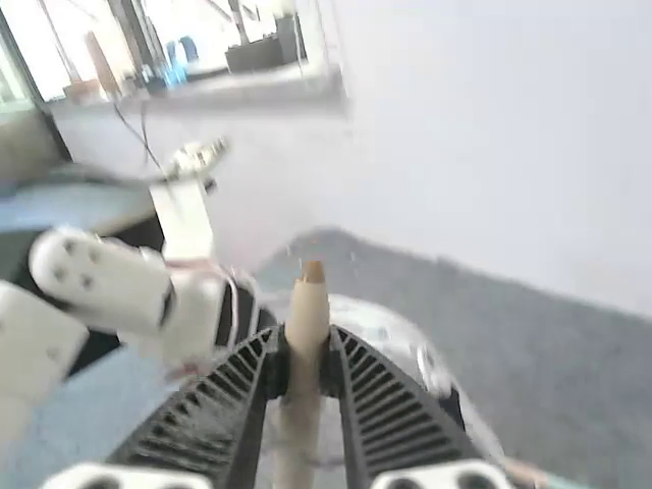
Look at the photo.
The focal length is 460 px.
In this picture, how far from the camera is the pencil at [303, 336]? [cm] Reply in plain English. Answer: The camera sees the pencil at [303, 336] at a depth of 12.1 cm.
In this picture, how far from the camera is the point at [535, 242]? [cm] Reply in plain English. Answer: The camera sees the point at [535, 242] at a depth of 59.9 cm.
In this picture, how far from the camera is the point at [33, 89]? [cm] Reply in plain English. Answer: The camera sees the point at [33, 89] at a depth of 177.1 cm.
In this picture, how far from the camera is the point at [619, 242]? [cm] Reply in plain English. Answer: The camera sees the point at [619, 242] at a depth of 52.8 cm.
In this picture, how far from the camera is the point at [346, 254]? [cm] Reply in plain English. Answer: The camera sees the point at [346, 254] at a depth of 77.7 cm.
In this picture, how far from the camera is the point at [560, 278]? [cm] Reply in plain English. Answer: The camera sees the point at [560, 278] at a depth of 59.6 cm.
